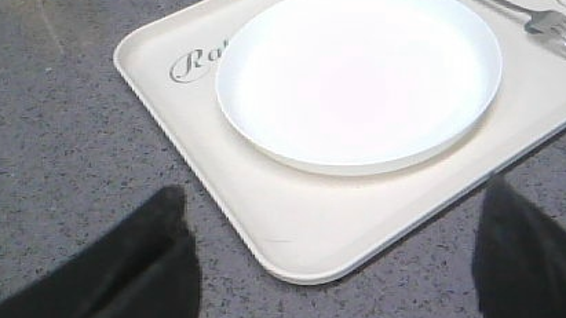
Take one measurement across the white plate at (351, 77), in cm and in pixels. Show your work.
True size ≈ 18.0 cm
Edge pixels: (216, 79), (499, 79)
Size in the image = 499 − 216 = 283 px
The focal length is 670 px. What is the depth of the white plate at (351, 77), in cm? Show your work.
Distance from the camera = focal length × true size / size in the image = 670 × 18.0 / 283 = 42.6 cm
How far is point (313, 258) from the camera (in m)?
0.35
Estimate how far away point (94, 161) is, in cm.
42.1
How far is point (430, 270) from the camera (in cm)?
33.7
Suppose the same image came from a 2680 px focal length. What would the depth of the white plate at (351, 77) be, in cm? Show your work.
Distance from the camera = focal length × true size / size in the image = 2680 × 18.0 / 283 = 170.5 cm
